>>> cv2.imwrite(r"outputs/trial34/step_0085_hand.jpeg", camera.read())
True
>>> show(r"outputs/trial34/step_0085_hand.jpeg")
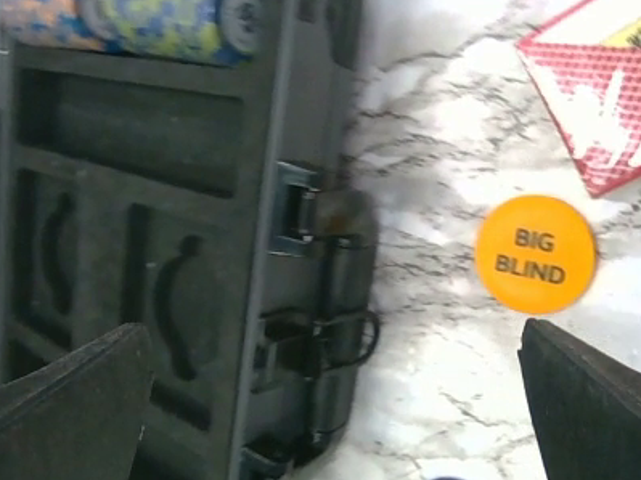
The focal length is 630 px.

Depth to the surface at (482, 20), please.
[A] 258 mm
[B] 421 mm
[A]
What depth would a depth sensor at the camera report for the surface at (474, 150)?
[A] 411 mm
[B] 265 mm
[B]
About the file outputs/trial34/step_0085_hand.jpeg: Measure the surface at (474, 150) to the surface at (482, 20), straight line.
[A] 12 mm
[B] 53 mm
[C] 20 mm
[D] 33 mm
[B]
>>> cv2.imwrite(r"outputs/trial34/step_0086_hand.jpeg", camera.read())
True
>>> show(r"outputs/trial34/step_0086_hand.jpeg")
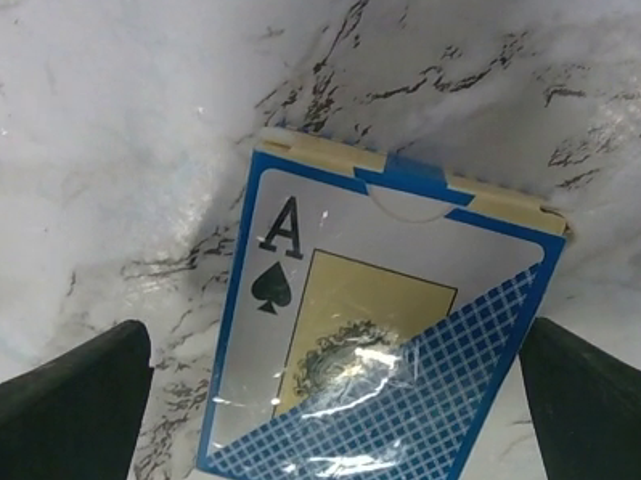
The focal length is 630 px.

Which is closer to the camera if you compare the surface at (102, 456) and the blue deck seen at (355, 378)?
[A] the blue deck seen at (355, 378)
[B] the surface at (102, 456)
[B]
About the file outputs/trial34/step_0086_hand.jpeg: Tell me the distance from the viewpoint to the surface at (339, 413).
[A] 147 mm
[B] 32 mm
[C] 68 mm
[A]
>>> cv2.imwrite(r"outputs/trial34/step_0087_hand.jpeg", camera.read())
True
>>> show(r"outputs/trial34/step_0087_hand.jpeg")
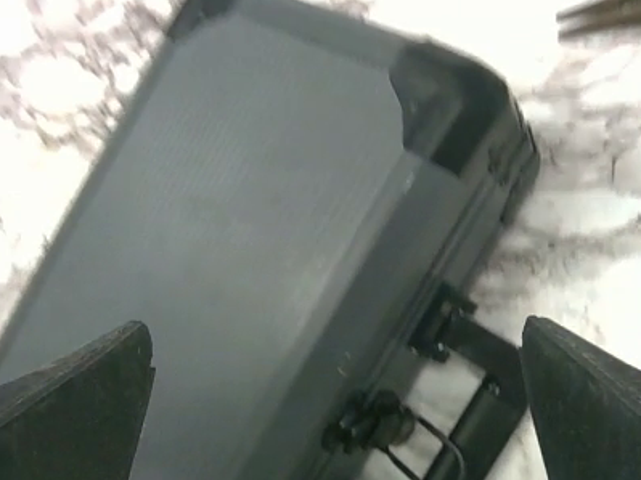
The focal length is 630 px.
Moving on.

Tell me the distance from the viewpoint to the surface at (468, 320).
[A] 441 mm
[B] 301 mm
[B]
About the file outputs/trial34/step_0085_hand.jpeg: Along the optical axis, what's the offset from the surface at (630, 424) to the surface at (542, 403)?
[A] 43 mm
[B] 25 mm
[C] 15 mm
[A]
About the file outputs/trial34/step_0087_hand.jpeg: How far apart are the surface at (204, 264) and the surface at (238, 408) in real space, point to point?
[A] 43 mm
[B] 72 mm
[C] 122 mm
[B]
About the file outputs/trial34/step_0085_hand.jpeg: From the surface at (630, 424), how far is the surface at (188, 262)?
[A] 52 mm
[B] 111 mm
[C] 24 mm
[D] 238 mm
[D]
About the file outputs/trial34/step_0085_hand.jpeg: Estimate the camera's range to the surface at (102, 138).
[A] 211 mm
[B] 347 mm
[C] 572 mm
[B]
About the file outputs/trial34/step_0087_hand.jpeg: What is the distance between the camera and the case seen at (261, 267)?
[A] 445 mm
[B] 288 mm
[B]
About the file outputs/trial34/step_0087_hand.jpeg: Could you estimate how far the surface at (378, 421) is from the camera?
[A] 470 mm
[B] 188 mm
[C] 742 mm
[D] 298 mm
[D]
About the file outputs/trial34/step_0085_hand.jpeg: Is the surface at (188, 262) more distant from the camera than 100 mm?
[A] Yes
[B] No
[A]
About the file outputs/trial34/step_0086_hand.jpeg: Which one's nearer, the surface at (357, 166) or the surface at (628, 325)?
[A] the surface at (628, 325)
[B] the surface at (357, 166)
[B]
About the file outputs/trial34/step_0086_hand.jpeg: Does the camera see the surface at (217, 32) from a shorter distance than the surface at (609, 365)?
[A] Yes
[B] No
[B]
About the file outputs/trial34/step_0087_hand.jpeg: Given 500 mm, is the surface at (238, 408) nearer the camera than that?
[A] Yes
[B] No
[A]
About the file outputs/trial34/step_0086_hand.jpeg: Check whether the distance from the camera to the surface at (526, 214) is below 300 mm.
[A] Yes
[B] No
[A]
